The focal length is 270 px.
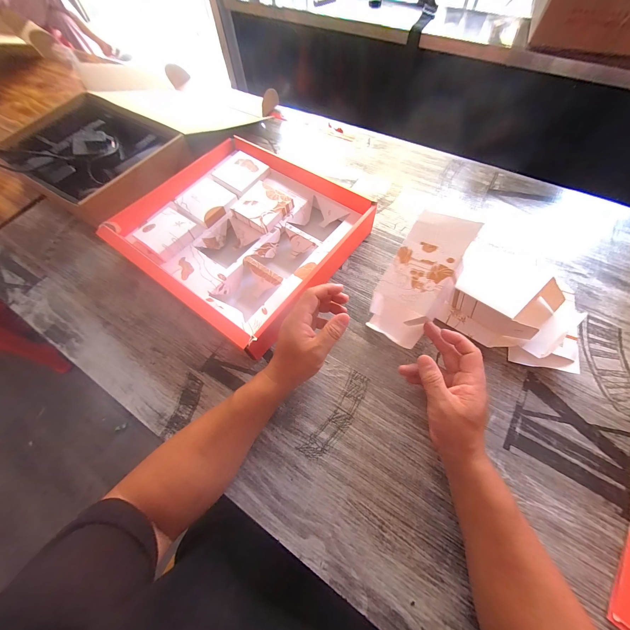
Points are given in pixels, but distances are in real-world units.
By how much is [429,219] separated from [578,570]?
44.3cm

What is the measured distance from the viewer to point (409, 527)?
0.318m

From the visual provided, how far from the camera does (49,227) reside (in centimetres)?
59.6

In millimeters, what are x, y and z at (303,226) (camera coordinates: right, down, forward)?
(-22, -176, 529)

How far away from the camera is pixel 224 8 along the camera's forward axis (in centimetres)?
97.4

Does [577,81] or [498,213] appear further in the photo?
[577,81]

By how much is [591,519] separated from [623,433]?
123mm

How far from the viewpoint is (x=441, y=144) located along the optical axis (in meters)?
0.931

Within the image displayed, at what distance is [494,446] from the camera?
0.351 meters

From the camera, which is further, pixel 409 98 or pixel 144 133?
pixel 409 98

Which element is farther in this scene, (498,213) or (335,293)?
(498,213)

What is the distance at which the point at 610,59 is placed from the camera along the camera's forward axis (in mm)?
627

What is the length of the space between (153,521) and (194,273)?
33.9cm

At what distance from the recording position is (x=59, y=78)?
3.050 feet

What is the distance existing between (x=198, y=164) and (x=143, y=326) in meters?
0.367

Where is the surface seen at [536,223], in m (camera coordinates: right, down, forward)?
(0.425, -0.176, 0.508)

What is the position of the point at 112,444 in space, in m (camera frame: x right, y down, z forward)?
(-0.829, 0.531, 1.084)

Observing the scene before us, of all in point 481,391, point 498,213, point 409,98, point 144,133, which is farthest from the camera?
point 409,98

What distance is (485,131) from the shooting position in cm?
85.3

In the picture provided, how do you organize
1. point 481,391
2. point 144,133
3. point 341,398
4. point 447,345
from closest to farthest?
point 481,391, point 447,345, point 341,398, point 144,133

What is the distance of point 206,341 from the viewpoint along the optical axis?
441 mm

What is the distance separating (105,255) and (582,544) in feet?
2.827

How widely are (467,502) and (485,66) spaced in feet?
3.499
